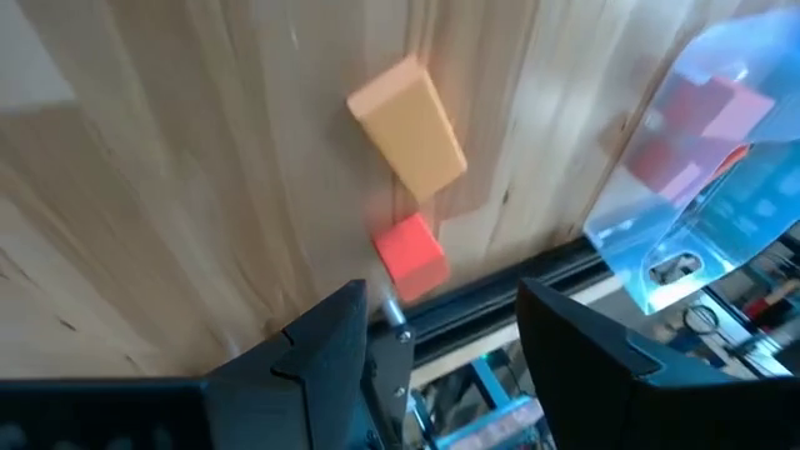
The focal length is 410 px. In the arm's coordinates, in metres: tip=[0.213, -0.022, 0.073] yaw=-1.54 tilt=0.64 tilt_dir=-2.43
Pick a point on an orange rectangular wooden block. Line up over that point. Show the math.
Orange rectangular wooden block: pixel (395, 105)
Where the gripper would land: (341, 122)
Error right in the image ≈ 0.017 m
Error up in the image ≈ 0.010 m
Image right, in the arm's axes = (cos(yaw), sin(yaw)) = (cos(-1.54), sin(-1.54)) = (0.031, -1.000)
Image up, in the arm's axes = (-sin(yaw), cos(yaw)) = (1.000, 0.031)
Move = error right × image right + error up × image up = 0.017 × (0.031, -1.000) + 0.010 × (1.000, 0.031) = (0.011, -0.017) m
Goal = tip + move = (0.213, -0.022) + (0.011, -0.017) = (0.224, -0.039) m
Distance to move = √(0.011² + (-0.017)²) = 0.02025 m
Already lined up (within 0.02 m)? 0.02025 ≥ 0.02, so no
